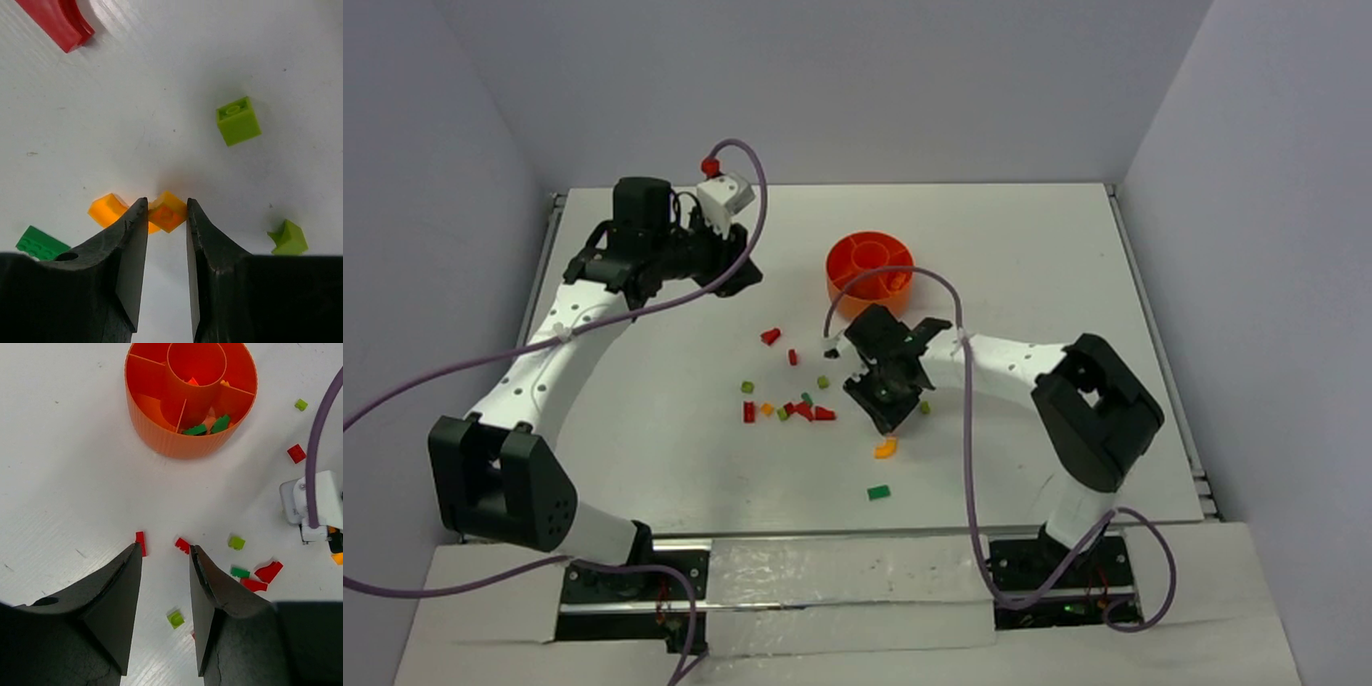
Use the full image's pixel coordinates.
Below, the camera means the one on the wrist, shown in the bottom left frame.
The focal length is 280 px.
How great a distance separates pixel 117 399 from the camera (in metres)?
0.393

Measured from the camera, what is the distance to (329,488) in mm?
225

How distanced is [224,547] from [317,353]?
0.348 metres

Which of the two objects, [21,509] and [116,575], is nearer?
[116,575]

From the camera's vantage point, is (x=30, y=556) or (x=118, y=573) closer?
(x=118, y=573)

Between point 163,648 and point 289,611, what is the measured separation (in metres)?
0.351

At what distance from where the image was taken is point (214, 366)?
0.311 meters

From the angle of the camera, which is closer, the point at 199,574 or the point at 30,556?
the point at 199,574

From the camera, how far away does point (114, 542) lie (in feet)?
1.185

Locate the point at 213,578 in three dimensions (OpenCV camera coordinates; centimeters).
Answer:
(1.4, 2.2, 9.6)

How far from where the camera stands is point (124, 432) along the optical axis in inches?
15.22

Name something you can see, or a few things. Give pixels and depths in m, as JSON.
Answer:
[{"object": "bowl", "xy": [162, 436], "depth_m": 0.310}]

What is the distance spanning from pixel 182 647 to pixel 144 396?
0.327m

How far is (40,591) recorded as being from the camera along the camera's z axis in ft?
1.123

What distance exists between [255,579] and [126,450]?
247 millimetres

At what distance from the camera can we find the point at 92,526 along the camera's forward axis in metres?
0.362

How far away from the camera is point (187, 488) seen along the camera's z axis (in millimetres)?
383

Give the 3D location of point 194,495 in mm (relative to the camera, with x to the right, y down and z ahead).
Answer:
(32, -26, 383)
